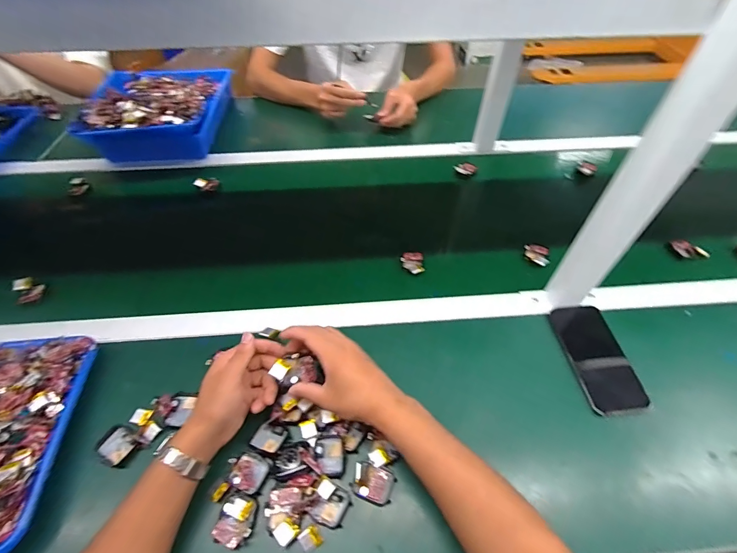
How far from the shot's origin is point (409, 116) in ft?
2.75

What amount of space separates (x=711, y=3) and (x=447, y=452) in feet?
1.45

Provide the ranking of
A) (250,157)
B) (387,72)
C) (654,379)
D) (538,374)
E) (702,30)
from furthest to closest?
(387,72)
(250,157)
(538,374)
(654,379)
(702,30)

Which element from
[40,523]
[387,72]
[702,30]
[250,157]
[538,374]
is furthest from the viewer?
[387,72]

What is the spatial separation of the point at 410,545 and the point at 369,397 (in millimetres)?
158

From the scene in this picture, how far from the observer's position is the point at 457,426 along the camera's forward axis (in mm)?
603

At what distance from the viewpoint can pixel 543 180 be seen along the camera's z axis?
30.78 inches

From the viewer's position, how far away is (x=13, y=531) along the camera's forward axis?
37.0cm

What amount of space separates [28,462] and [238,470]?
232 millimetres

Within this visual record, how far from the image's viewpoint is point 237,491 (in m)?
0.40

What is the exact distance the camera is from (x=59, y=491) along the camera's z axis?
0.40 m

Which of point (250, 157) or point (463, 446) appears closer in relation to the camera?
point (463, 446)

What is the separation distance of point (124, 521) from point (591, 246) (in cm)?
59.7

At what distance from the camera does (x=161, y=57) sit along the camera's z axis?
194.7 cm

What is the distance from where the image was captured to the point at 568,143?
0.80 m

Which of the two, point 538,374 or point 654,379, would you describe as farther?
point 538,374

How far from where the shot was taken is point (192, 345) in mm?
530

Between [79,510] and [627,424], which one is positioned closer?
[79,510]

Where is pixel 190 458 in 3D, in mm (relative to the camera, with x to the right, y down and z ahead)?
(-182, 186, 371)

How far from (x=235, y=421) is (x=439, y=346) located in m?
0.34

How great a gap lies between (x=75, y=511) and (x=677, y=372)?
76.1 cm

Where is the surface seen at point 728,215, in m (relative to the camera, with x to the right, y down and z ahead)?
(1.020, -0.173, 1.027)

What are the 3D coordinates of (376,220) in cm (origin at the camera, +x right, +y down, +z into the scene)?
(2.3, -16.1, 104.2)
